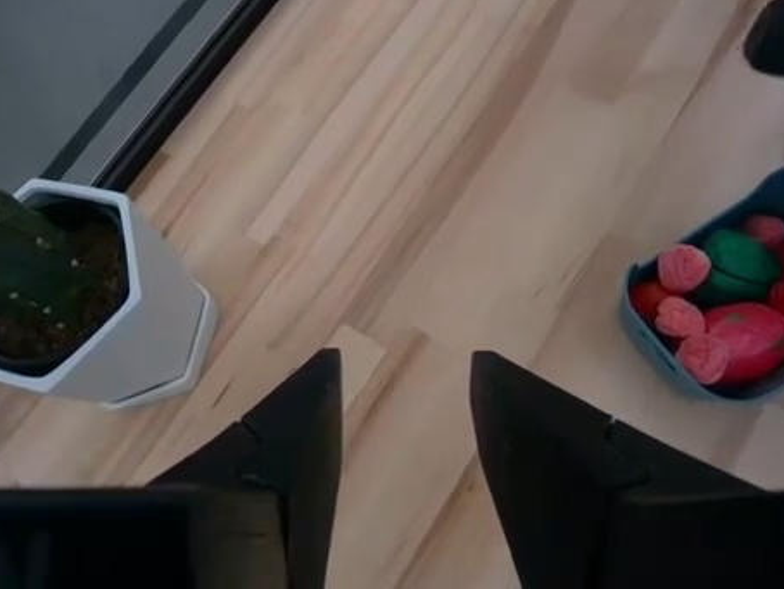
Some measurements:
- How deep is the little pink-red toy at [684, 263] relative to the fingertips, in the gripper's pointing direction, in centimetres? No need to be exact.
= 24
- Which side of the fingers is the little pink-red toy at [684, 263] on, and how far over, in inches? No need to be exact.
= right 8
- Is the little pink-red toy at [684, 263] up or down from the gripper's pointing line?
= down
